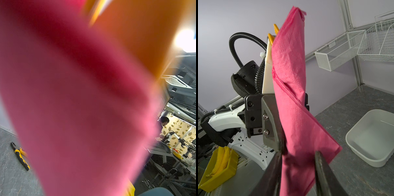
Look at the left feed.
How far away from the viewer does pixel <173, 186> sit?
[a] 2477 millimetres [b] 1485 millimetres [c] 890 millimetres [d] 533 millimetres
[a] 2477 millimetres

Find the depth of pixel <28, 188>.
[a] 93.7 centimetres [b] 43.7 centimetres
[b] 43.7 centimetres

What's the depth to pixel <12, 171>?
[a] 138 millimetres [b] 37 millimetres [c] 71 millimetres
[c] 71 millimetres

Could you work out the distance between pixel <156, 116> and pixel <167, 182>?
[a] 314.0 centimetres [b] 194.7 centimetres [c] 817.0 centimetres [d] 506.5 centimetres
[a] 314.0 centimetres

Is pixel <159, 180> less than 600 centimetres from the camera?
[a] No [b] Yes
[b] Yes

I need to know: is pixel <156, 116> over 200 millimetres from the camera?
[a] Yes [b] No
[b] No

